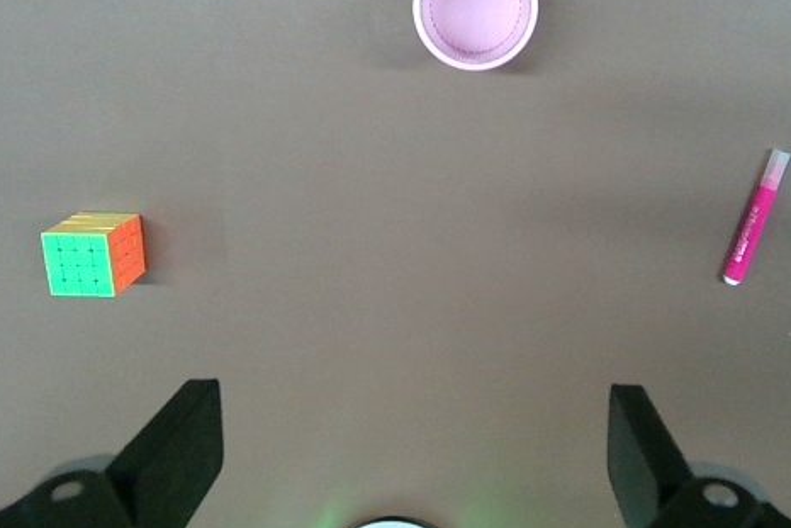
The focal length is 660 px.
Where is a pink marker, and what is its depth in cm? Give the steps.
Position in the image: (752, 216)
Edge pixels: (731, 285), (780, 151)
Span in pixels = sqrt((780 - 731)^2 + (285 - 151)^2) = 143 px
True span ≈ 13.2 cm
Distance = focal length * true span / span in pixels = 660 * 13.2 / 143 = 60.9 cm
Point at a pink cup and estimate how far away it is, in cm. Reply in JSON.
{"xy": [477, 5], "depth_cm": 56.5}
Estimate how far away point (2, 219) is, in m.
0.633
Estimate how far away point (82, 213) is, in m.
0.628
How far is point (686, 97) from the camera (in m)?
0.584
